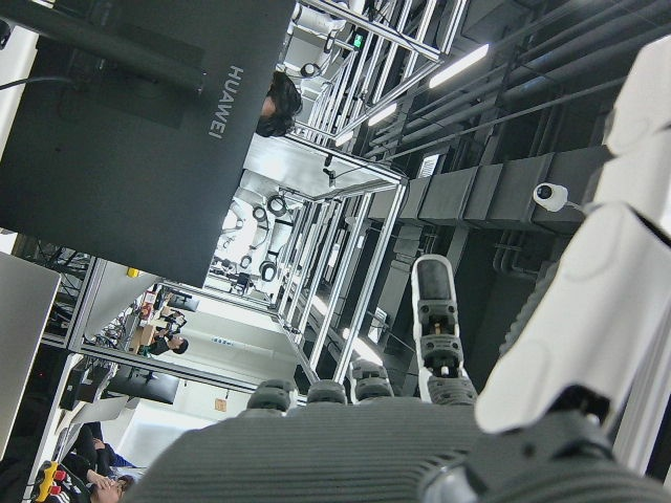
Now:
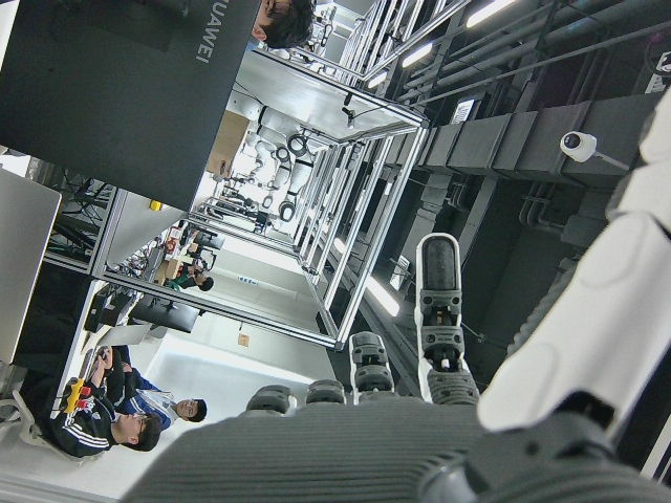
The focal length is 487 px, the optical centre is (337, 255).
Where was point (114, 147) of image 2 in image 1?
[123, 225]
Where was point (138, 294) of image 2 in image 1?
[114, 366]
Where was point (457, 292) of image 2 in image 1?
moved
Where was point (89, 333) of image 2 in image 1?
[64, 411]
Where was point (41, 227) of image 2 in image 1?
[40, 309]
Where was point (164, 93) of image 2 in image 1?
[175, 170]
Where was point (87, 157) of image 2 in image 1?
[94, 237]
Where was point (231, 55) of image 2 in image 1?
[243, 130]
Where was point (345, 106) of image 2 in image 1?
[326, 167]
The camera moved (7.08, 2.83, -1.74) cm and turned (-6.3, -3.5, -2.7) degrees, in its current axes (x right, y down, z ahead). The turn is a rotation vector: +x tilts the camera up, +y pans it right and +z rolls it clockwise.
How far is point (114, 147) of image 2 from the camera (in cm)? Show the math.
In image 1: (123, 225)
Lens distortion: small
Without the rotation = (123, 225) rotated by (6.3, 3.5, 2.7) degrees = (158, 163)
Shift in x = 158 - 114 = 44 px
Pixels from centre = 158 - 337 = -179 px
Depth = (focal length * move right - pixels from centre * move ahead) / shift = (487 * 7.08 - (-179) * (-1.74)) / 44 = (3447.96 - 311.46) / 44 = 3136.5 / 44 = 71.3 cm
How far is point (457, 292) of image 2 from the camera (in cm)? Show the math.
In image 1: it moved, so can't triangulate
Depth: about 20.5 cm
